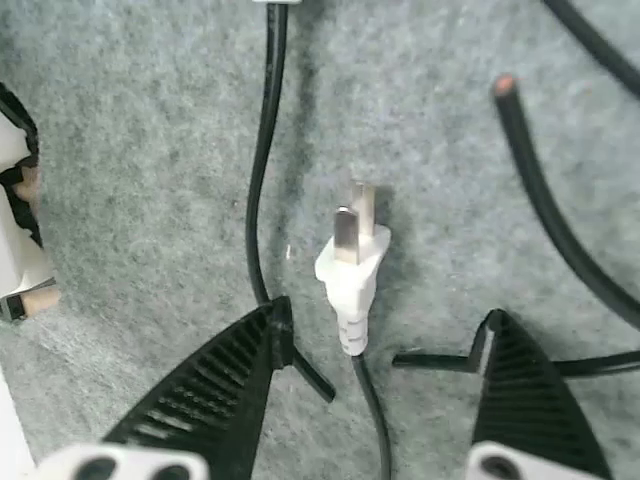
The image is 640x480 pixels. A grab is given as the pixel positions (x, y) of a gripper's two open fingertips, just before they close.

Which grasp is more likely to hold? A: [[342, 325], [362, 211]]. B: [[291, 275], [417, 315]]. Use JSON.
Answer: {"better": "B", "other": "too_narrow"}

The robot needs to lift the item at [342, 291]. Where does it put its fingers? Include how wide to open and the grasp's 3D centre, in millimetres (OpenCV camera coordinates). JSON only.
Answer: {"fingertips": [[291, 250], [417, 296]], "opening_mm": 39, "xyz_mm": [6, 9, 130]}

